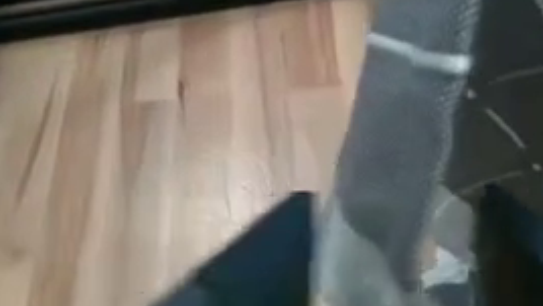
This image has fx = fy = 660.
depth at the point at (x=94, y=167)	493 mm
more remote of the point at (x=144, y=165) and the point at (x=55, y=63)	the point at (x=55, y=63)
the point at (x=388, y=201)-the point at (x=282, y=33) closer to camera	the point at (x=388, y=201)
